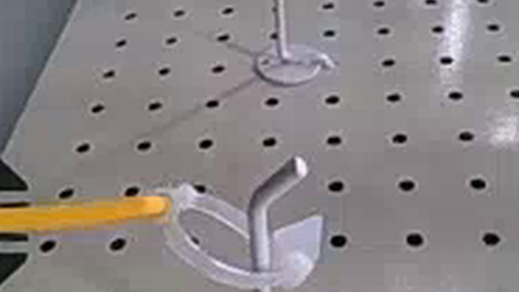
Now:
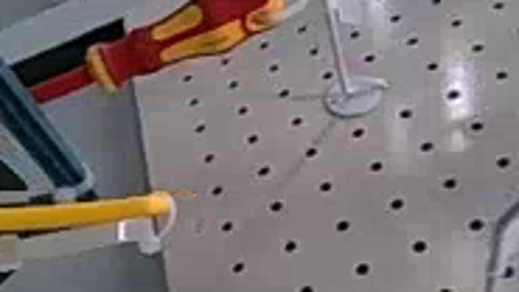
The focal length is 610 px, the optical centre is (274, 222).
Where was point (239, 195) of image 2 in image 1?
[115, 121]
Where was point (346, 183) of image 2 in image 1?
[228, 148]
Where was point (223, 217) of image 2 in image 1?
[84, 137]
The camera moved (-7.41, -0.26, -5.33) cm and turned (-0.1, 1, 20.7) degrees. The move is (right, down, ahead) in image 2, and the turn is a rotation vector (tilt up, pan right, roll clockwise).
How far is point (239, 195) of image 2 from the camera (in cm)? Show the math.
Match in image 1: (115, 121)
Lens distortion: small
With the camera's turn undone = (115, 121) rotated by (0.1, -1, -20.7) degrees = (78, 184)
Parallax in x = 78 - 239 = -161 px
Pixels from centre = 78 - 274 = -196 px
Depth = (focal length * move right - pixels from centre * move ahead) / parallax = (610 * (-7.41) - (-196) * (-5.33)) / (-161) = (-4520.1 - 1044.68) / (-161) = -5564.78 / (-161) = 34.6 cm
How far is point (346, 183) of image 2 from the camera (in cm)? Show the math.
Match in image 1: (228, 148)
Lens distortion: small
With the camera's turn undone = (228, 148) rotated by (0.1, -1, -20.7) degrees = (194, 170)
Parallax in x = 194 - 346 = -152 px
Pixels from centre = 194 - 274 = -80 px
Depth = (focal length * move right - pixels from centre * move ahead) / parallax = (610 * (-7.41) - (-80) * (-5.33)) / (-152) = (-4520.1 - 426.4) / (-152) = -4946.5 / (-152) = 32.5 cm
